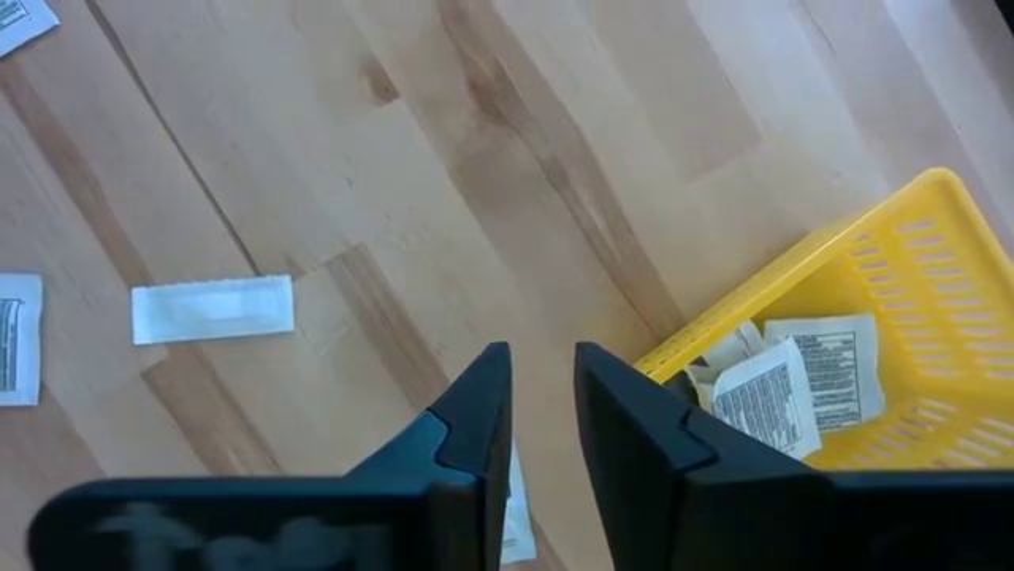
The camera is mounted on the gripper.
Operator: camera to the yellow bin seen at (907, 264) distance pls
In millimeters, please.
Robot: Estimated at 207 millimeters.
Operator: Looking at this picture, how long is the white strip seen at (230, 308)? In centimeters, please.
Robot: About 6.1 centimeters.
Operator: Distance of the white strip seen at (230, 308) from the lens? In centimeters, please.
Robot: Estimated at 20.4 centimeters.
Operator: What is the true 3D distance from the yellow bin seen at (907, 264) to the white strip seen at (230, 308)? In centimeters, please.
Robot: 27.3 centimeters or so.
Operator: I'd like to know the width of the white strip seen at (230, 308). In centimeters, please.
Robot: About 2.2 centimeters.
